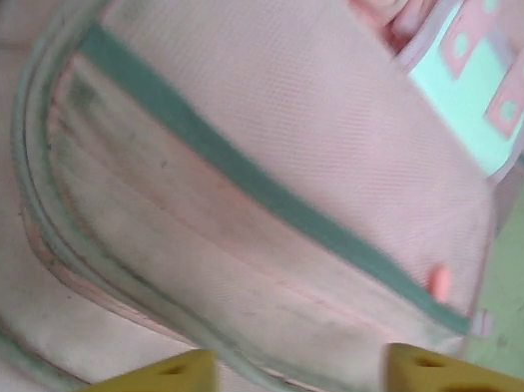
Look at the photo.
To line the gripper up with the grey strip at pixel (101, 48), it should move 58 mm to the left and 68 mm up.
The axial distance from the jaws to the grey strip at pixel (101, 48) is 56 mm.
